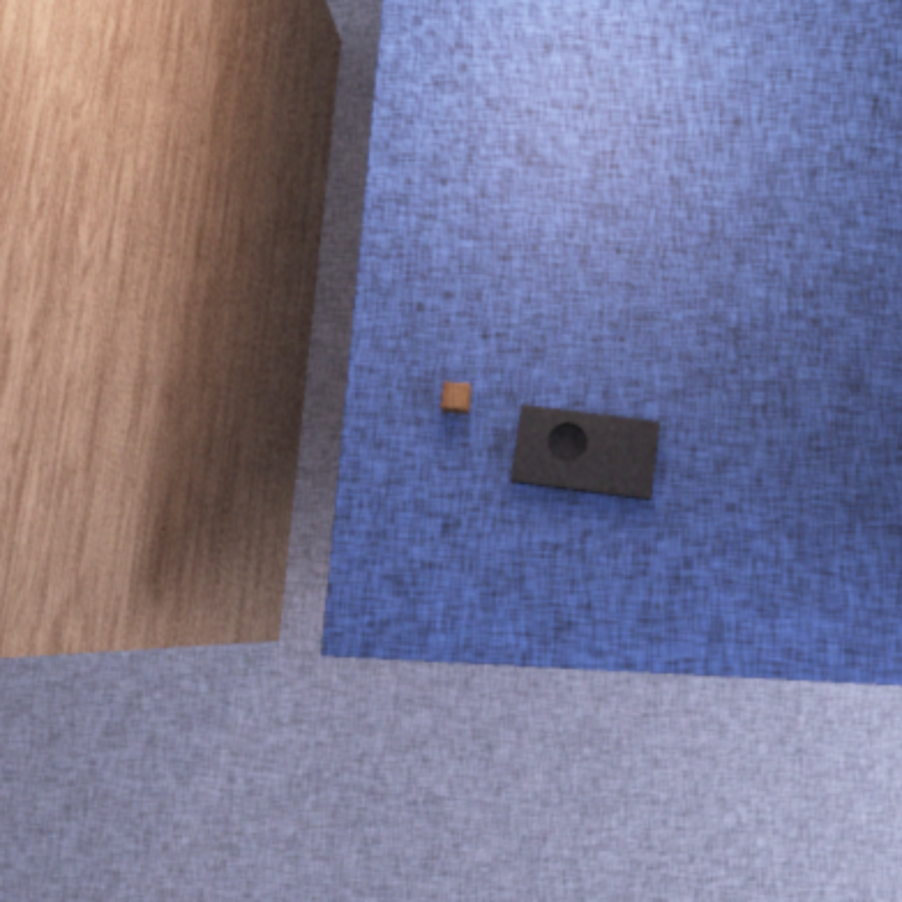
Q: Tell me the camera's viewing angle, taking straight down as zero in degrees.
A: 12 degrees.
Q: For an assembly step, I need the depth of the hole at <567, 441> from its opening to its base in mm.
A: 15 mm.
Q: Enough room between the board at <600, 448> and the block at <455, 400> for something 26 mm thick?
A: Yes.
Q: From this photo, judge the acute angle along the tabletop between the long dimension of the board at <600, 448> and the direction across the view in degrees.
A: 9 degrees.
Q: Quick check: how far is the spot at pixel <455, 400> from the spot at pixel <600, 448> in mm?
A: 157 mm.
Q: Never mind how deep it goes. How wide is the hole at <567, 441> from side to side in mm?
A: 40 mm.
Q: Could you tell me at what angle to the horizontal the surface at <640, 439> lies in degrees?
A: 0 degrees.
